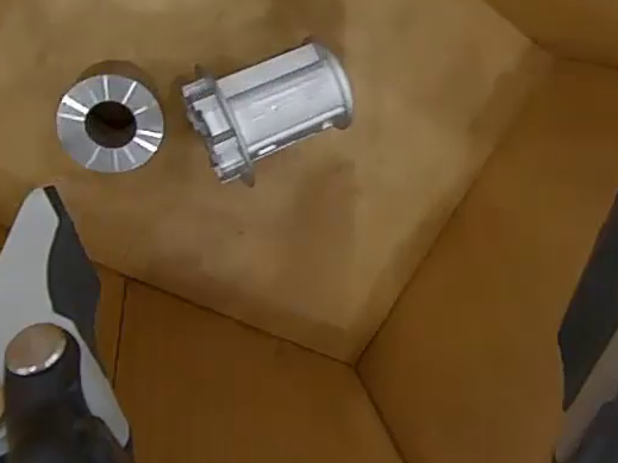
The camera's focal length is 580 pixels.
If the flanged metal spool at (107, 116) were nudged toward the picture's centre line, which way would it travel, left or right?
right

For the shortest reach from an image edge to the flanged metal spool, should the arm enter from the right or left edge?
left

